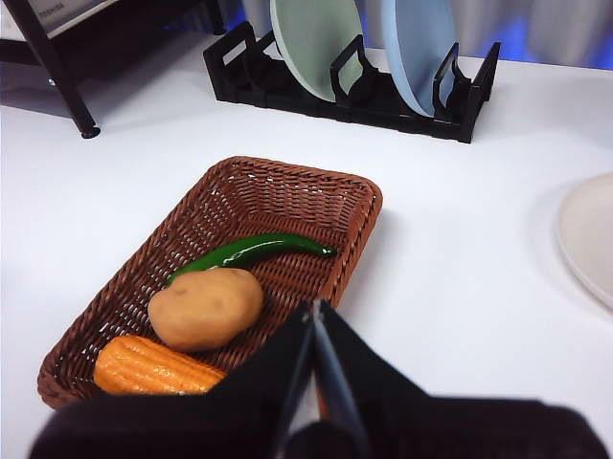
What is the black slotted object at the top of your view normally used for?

It is a rack normally used for holding dishes upright.

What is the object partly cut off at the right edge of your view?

It is a round, whitish plate lying on the table.

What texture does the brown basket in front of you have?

The basket has a woven, wicker-like texture.

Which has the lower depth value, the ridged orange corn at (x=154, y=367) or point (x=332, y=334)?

point (x=332, y=334)

